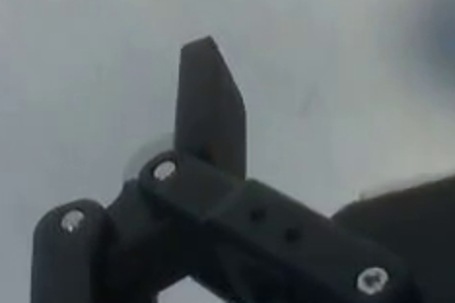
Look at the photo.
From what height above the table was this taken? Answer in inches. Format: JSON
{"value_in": 14.7}
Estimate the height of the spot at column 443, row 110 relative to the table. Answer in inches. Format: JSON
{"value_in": 0.0}
